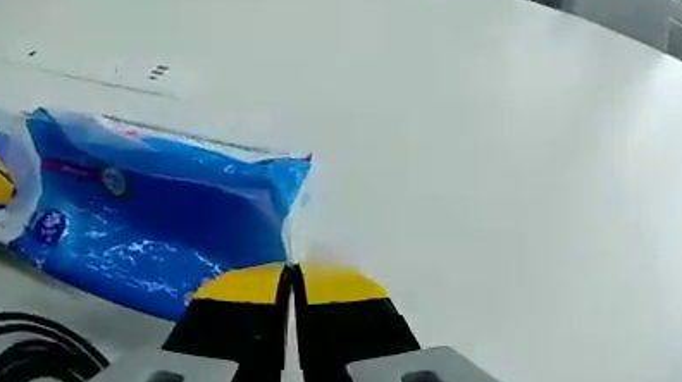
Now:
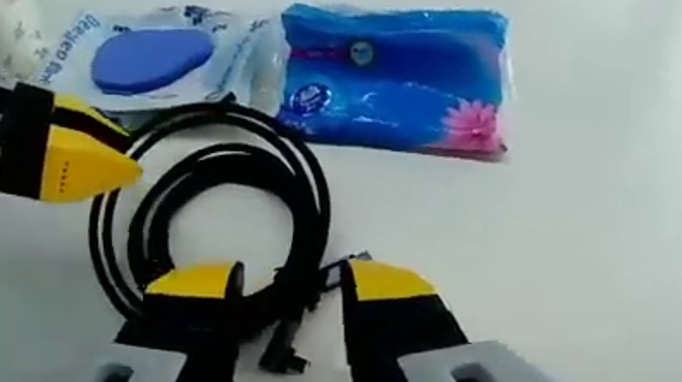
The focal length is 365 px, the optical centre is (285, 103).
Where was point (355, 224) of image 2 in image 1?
hidden
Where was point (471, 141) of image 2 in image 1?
hidden
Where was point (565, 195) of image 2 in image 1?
out of view
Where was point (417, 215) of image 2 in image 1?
out of view
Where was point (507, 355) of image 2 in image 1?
on the gripper
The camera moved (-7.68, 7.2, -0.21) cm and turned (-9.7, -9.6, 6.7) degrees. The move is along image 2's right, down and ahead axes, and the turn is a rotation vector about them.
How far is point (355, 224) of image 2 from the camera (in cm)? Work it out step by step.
In image 1: hidden, so can't triangulate
Depth ≈ 16.9 cm
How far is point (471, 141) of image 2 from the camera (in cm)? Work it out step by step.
In image 1: hidden, so can't triangulate
Depth ≈ 17.9 cm
